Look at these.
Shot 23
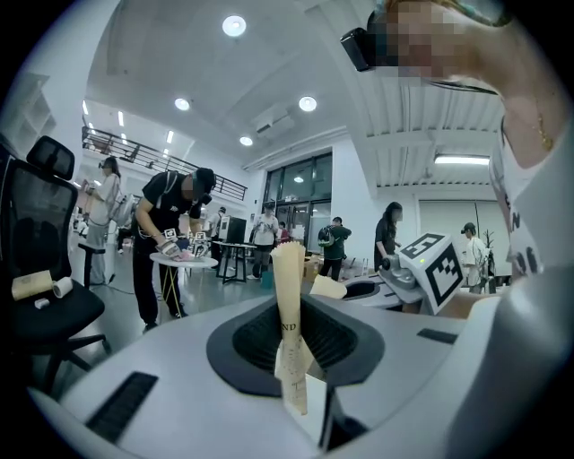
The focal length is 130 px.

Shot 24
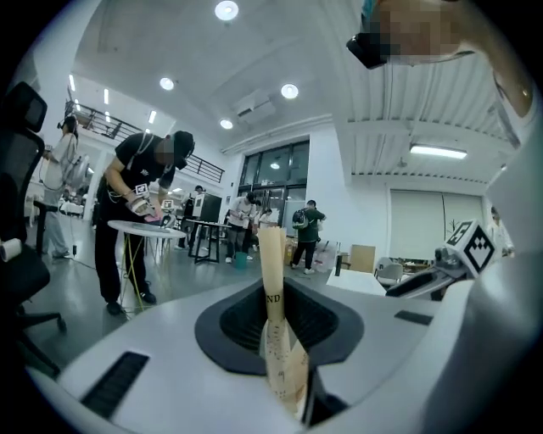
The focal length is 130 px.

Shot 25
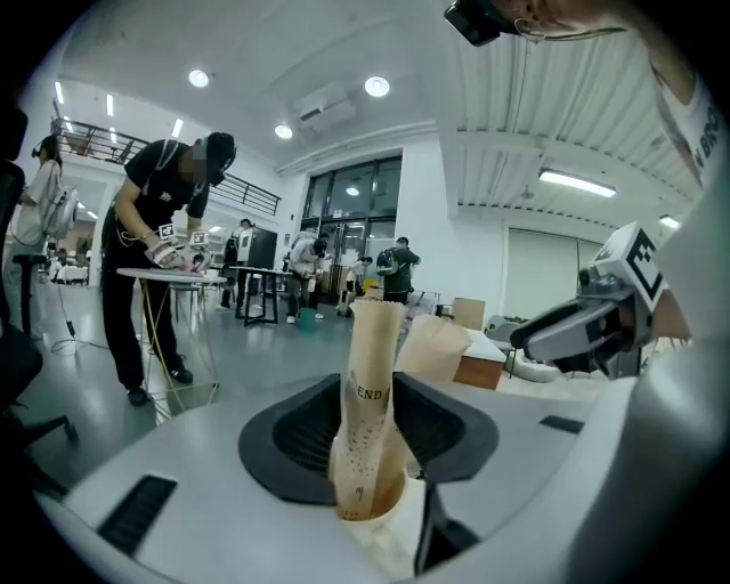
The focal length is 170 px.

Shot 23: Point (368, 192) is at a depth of 3.3 m.
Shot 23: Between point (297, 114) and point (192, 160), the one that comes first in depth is point (297, 114).
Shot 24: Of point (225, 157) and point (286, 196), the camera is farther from point (225, 157).
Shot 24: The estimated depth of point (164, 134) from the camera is 4.1 m.
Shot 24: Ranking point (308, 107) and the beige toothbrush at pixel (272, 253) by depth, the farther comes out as point (308, 107).
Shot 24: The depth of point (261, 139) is 5.0 m.
